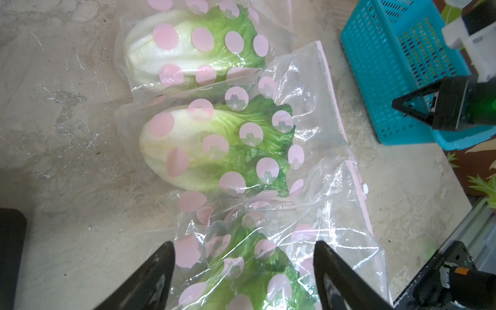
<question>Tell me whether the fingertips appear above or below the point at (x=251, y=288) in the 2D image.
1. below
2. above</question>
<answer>2. above</answer>
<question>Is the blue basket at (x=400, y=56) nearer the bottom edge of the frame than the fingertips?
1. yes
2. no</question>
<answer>2. no</answer>
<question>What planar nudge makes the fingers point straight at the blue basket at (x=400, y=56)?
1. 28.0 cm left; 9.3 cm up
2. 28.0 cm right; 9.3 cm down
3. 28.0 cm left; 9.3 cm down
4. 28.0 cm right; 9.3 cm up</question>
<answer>4. 28.0 cm right; 9.3 cm up</answer>
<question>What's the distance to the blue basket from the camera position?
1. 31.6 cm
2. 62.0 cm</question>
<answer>1. 31.6 cm</answer>
